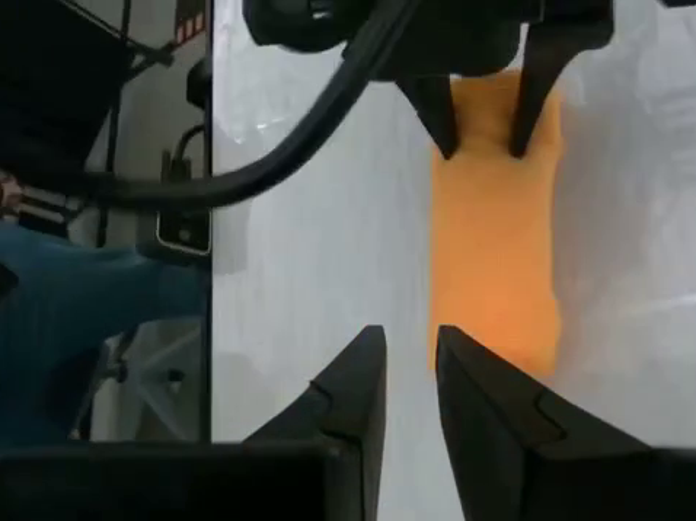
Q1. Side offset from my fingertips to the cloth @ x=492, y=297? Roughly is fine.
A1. Best guess: 0.05 m to the right.

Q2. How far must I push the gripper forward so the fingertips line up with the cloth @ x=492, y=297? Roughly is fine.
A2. 0.11 m in the pointing direction.

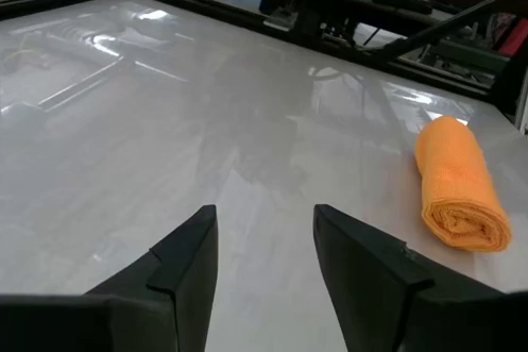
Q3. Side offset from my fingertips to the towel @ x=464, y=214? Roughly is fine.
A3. Best guess: 0.16 m to the right.

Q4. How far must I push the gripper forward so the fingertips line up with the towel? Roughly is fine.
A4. 0.12 m in the pointing direction.

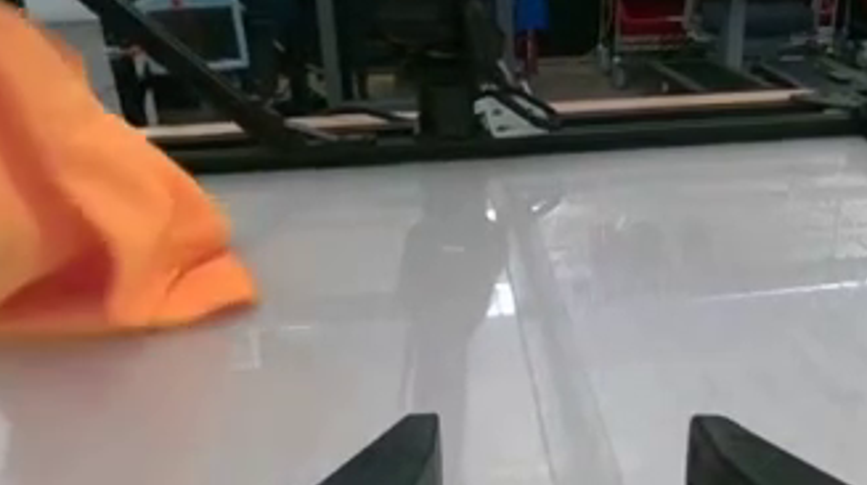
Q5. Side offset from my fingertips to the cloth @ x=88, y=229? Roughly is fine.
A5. Best guess: 0.22 m to the left.

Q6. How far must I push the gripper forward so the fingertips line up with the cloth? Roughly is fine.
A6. 0.33 m in the pointing direction.

